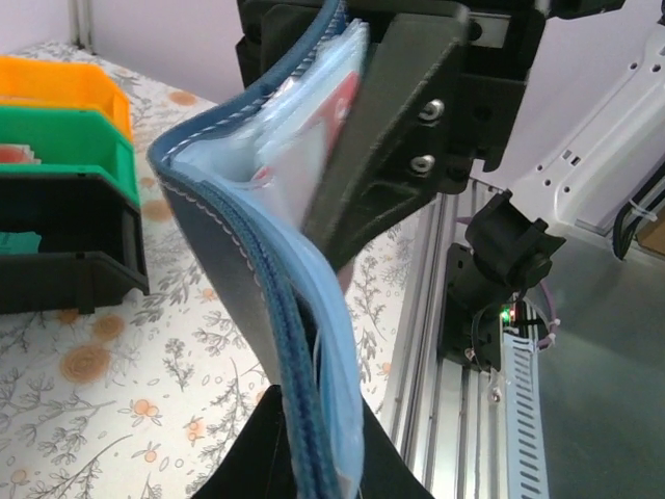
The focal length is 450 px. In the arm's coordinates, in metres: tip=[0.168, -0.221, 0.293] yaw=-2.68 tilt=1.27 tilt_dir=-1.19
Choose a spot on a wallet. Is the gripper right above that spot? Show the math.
Wallet: pixel (289, 460)
Spot straight below the gripper: (313, 410)
Offset right in the picture: about -0.009 m
Offset up in the picture: about -0.020 m
Picture right, in the arm's axes = (cos(yaw), sin(yaw)) = (cos(-2.68), sin(-2.68)) = (-0.895, -0.445)
Picture up, in the arm's axes = (-sin(yaw), cos(yaw)) = (0.445, -0.895)
Move = offset right * picture right + offset up * picture up = -0.009 * (-0.895, -0.445) + (-0.020) * (0.445, -0.895) = (-0.001, 0.022) m
Goal = tip + move = (0.168, -0.221) + (-0.001, 0.022) = (0.167, -0.199) m
Distance to move = sqrt((-0.001)^2 + 0.022^2) = 0.022 m
Lined up (within 0.02 m)? 0.022 >= 0.02, so no
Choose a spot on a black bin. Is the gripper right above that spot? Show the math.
Black bin: pixel (84, 269)
Spot straight below the gripper: (313, 410)
Offset right in the picture: about -0.145 m
Offset up in the picture: about 0.218 m
Picture right, in the arm's axes = (cos(yaw), sin(yaw)) = (cos(-2.68), sin(-2.68)) = (-0.895, -0.445)
Picture up, in the arm's axes = (-sin(yaw), cos(yaw)) = (0.445, -0.895)
Move = offset right * picture right + offset up * picture up = -0.145 * (-0.895, -0.445) + 0.218 * (0.445, -0.895) = (0.227, -0.131) m
Goal = tip + move = (0.168, -0.221) + (0.227, -0.131) = (0.395, -0.352) m
Distance to move = sqrt(0.227^2 + (-0.131)^2) = 0.262 m
Lined up (within 0.02 m)? 0.262 >= 0.02, so no
